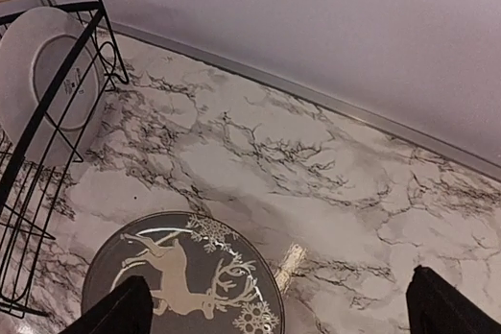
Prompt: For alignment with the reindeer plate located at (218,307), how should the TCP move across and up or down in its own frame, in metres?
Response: The move is 0.056 meters to the left and 0.196 meters down.

